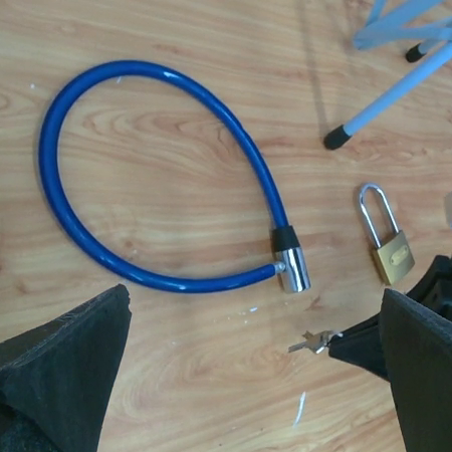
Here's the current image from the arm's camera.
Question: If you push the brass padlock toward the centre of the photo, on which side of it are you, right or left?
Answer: right

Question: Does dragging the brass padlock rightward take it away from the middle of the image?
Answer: yes

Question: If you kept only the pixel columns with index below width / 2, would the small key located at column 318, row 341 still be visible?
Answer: no

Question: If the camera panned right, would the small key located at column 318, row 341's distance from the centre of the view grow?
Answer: no

